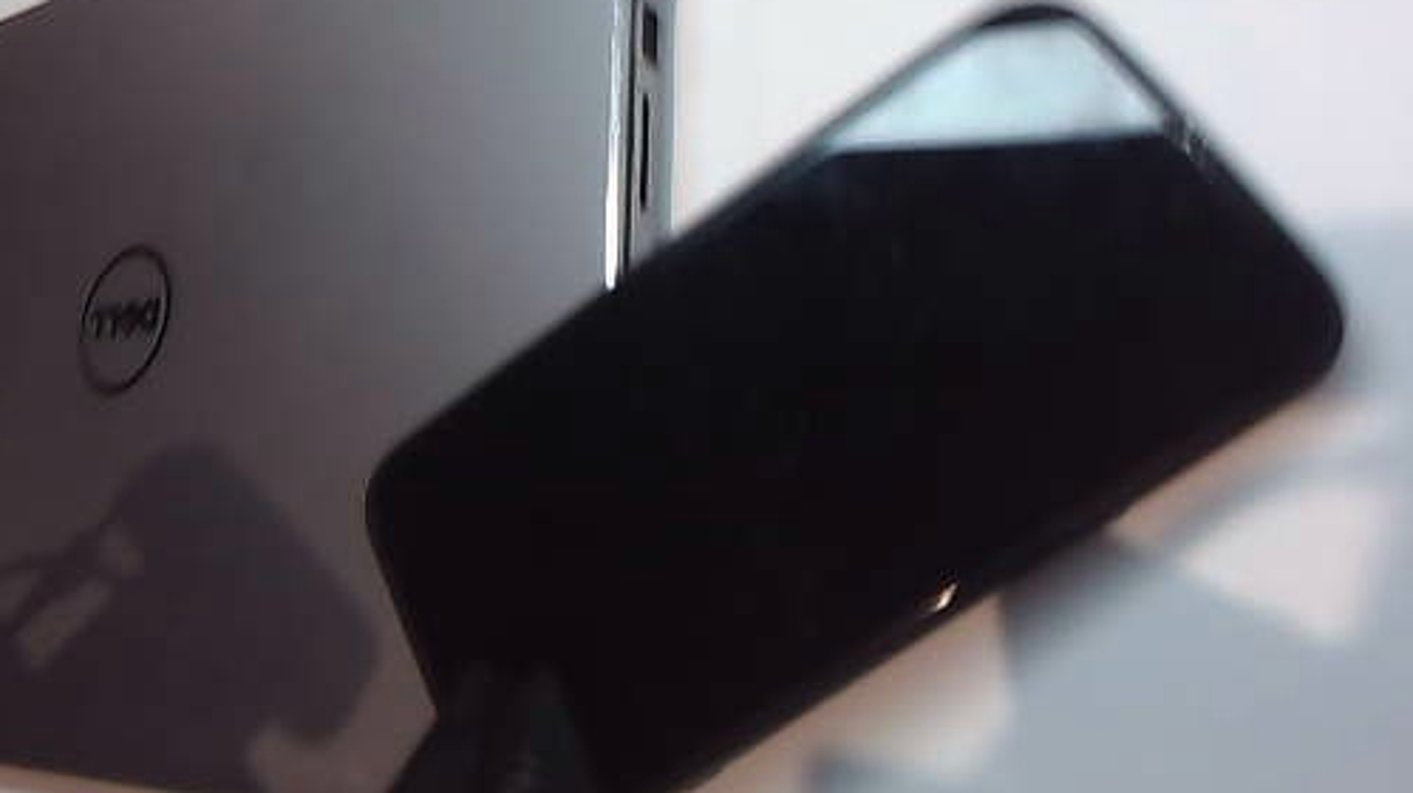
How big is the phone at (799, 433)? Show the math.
True size ~ 16.2 cm
Edge pixels: (432, 684), (1216, 150)
Apparent size = sqrt((1216 - 432)**2 + (684 - 150)**2) = 949 px
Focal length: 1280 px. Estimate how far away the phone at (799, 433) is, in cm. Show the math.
Depth = focal length * true size / apparent size = 1280 * 16.2 / 949 = 21.9 cm
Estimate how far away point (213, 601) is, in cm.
29.5
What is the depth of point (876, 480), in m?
0.20
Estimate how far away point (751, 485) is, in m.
0.21
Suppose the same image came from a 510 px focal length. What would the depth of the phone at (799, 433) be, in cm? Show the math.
Depth = focal length * true size / apparent size = 510 * 16.2 / 949 = 8.7 cm
